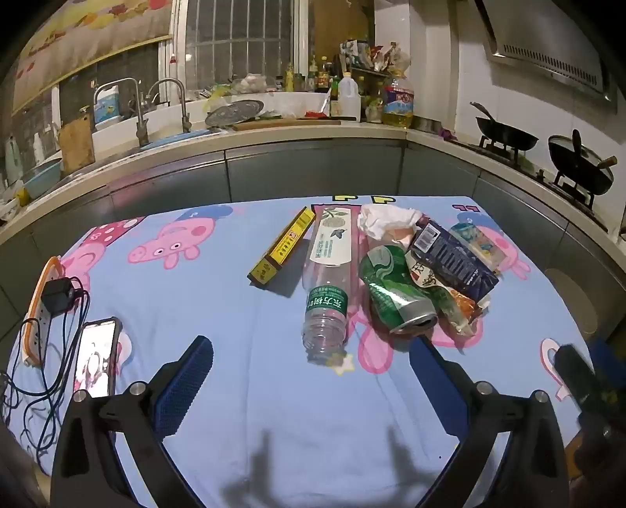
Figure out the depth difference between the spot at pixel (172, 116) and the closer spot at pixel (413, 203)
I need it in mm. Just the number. 327
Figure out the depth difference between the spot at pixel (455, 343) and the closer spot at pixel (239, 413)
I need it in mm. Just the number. 49
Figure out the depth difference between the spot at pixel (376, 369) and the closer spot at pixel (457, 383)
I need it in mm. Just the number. 154
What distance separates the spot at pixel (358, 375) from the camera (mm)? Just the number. 216
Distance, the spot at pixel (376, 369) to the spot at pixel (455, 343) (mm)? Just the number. 105
